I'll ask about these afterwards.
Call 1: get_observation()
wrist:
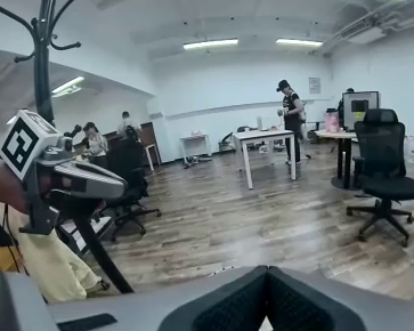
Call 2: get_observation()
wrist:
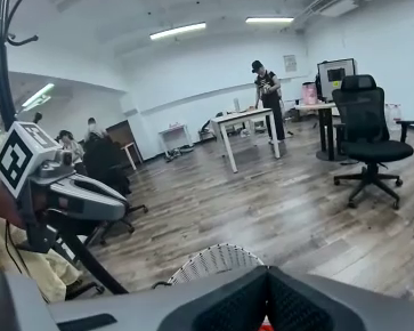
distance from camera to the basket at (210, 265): 66 cm
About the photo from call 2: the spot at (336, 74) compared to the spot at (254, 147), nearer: the spot at (336, 74)
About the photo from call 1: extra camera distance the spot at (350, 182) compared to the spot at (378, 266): 117 cm
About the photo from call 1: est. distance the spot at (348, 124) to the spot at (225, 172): 244 cm
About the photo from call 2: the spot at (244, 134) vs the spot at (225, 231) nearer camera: the spot at (225, 231)
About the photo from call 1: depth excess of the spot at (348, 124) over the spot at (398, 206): 53 cm
